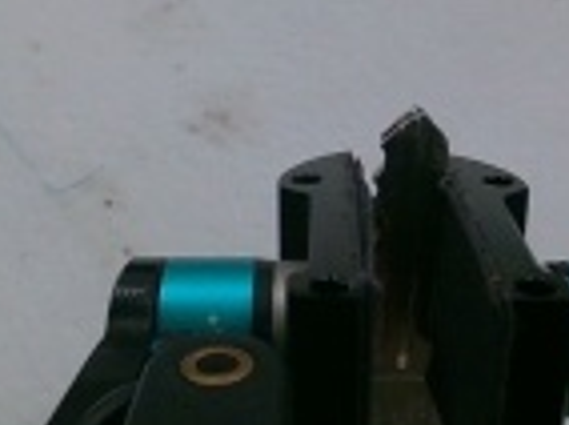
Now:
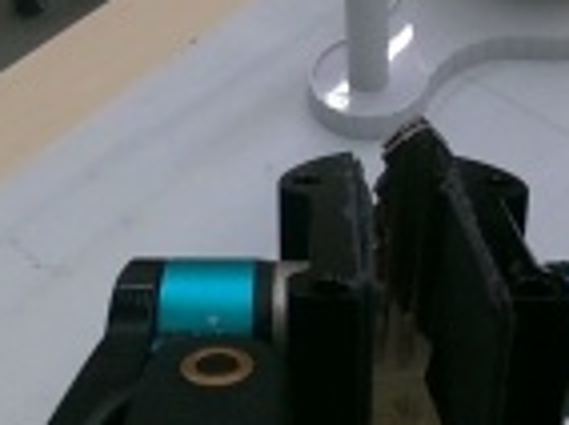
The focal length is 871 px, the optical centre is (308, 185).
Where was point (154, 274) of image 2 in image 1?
on the gripper
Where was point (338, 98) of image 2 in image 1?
out of view
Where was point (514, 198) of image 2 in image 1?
on the gripper
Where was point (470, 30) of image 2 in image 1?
out of view
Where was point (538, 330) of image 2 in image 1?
on the gripper
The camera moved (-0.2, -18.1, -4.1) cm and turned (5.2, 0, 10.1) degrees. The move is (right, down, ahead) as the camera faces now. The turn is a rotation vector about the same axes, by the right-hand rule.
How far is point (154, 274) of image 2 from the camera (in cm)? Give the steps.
Match in image 1: it moves with the camera, so can't triangulate
Estimated depth ≈ 8.9 cm
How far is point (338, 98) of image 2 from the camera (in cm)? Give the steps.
Match in image 1: out of view, so can't triangulate
Estimated depth ≈ 41.6 cm
